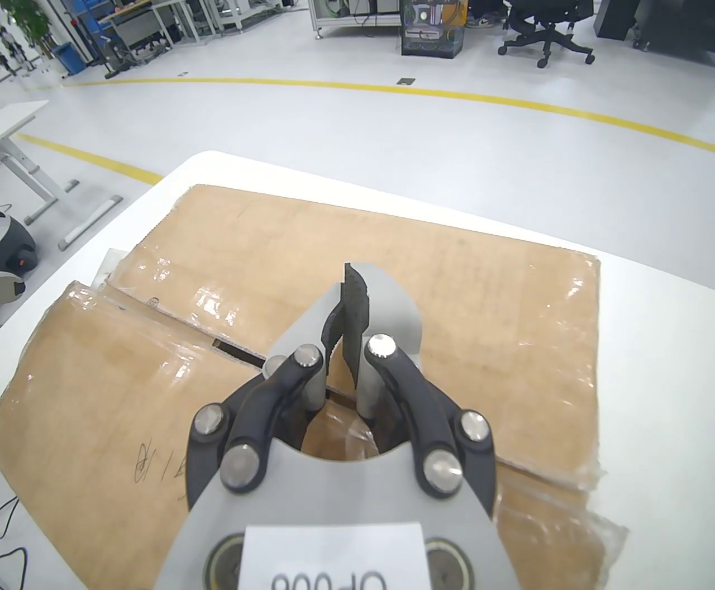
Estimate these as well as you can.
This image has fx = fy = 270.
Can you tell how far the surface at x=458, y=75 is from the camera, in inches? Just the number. 72.9
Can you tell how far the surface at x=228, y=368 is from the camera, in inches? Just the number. 5.6
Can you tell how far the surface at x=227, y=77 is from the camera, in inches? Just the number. 102.3
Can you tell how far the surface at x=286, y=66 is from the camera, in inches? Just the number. 98.0
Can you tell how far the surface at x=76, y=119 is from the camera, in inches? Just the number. 111.5
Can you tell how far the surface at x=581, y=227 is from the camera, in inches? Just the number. 41.2
